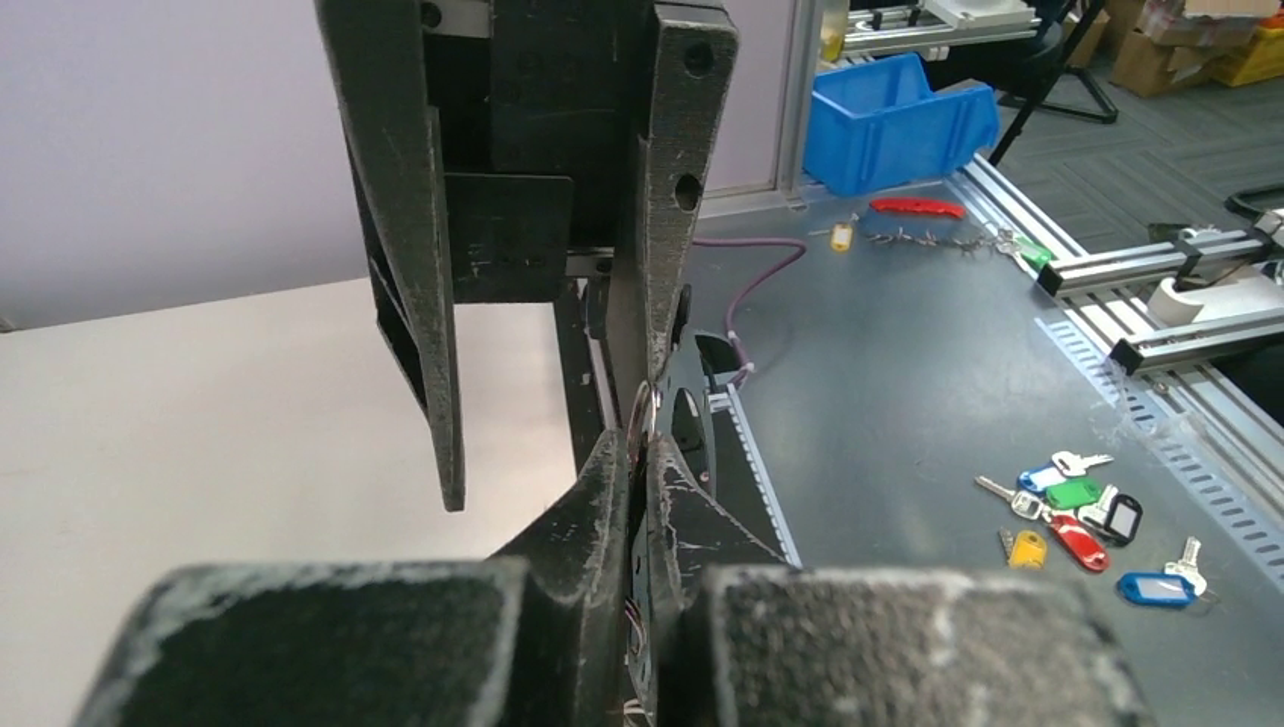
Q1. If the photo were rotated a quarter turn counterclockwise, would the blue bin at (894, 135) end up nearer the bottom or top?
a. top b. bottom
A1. a.

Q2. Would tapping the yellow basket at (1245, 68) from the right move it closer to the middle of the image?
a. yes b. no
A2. a.

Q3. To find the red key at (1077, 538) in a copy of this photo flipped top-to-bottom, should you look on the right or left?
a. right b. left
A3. a.

